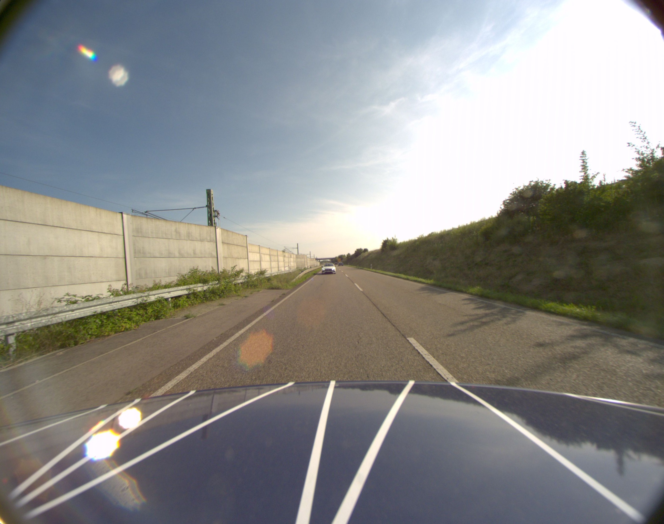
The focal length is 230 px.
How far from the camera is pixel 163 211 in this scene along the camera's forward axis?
17947mm

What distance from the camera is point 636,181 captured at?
33.6 feet

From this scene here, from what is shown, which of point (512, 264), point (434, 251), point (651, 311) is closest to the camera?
point (651, 311)

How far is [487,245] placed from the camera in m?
16.5

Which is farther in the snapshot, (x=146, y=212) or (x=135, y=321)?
(x=146, y=212)

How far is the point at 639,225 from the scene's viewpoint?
325 inches

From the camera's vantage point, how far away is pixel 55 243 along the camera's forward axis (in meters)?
7.88

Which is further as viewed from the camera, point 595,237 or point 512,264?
point 512,264

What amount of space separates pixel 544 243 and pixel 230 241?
18.8 metres

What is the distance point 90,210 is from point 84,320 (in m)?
6.69

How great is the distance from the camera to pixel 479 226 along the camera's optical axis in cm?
2128

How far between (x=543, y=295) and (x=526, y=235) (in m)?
6.64

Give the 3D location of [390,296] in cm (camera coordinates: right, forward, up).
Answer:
(241, 978, -134)

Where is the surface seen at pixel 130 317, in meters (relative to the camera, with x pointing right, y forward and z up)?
(-5.61, 6.43, -1.46)

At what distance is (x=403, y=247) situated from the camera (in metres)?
40.8

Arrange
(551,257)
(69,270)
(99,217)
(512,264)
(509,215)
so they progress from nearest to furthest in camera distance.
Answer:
(69,270)
(99,217)
(551,257)
(512,264)
(509,215)

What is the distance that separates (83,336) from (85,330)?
0.43 m

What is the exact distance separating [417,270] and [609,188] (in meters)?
13.5

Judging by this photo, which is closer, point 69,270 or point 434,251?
point 69,270

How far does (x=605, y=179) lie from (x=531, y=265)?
558cm

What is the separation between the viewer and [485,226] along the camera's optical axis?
58.7ft

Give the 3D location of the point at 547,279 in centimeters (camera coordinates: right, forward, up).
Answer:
(866, 945, -59)

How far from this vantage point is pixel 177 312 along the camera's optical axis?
26.0 ft
